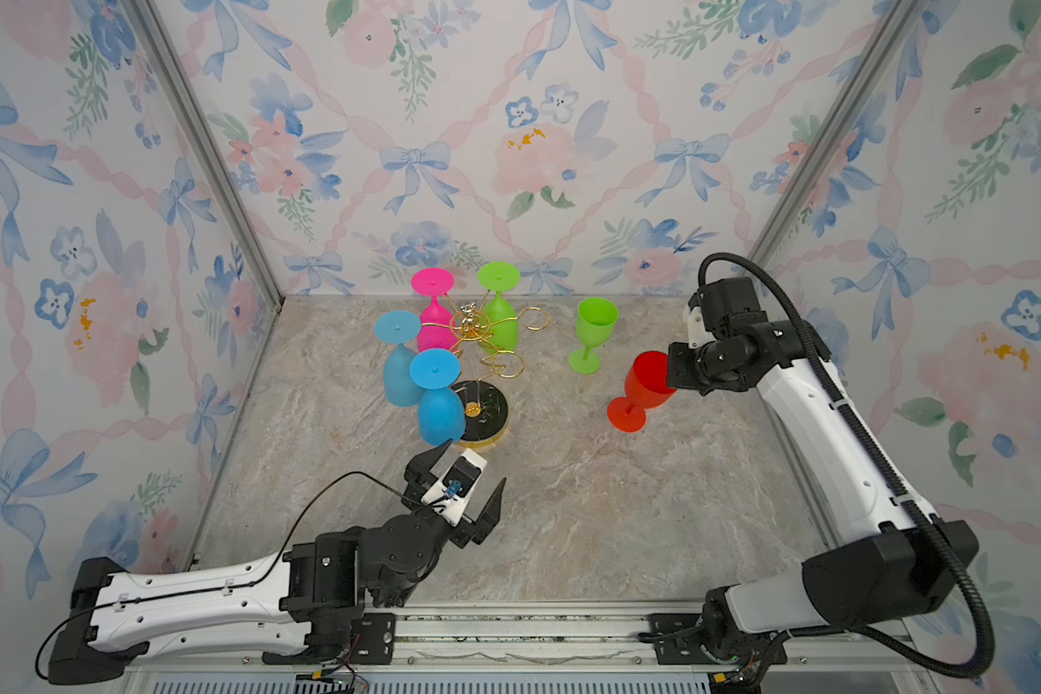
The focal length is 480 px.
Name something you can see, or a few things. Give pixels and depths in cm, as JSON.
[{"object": "teal blue wine glass", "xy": [399, 328], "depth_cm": 77.3}, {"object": "pink wine glass", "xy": [438, 329], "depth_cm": 77.2}]
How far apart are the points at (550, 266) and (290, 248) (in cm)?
63.6
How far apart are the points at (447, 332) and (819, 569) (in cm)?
55.2
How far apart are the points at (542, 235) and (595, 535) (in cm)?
66.1
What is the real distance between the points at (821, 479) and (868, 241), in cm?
60.2
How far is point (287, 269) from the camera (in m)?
1.192
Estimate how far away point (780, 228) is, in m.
1.062
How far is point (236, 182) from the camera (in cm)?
101.1
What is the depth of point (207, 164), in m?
0.940
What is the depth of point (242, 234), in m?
1.072
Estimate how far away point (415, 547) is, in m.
0.474
